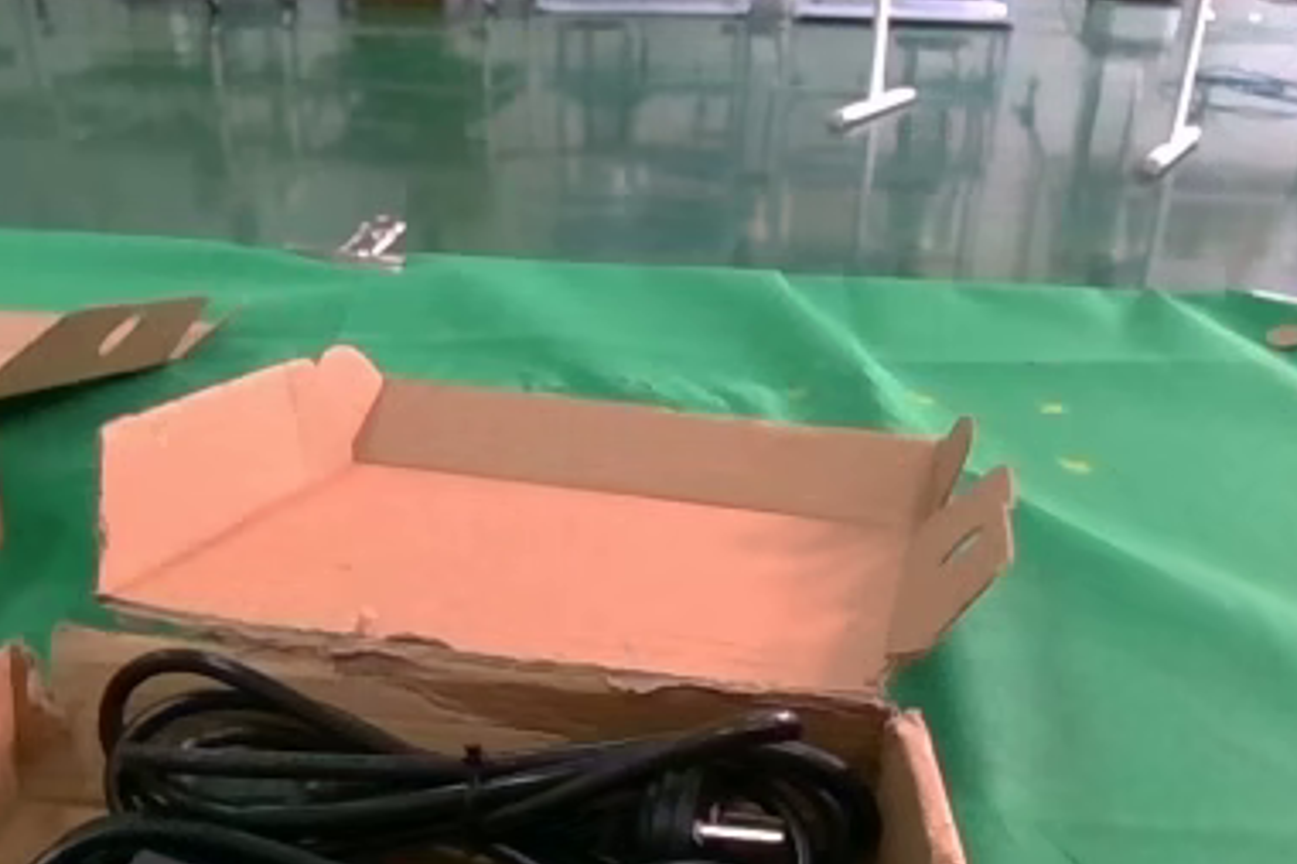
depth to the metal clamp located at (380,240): 763 mm.
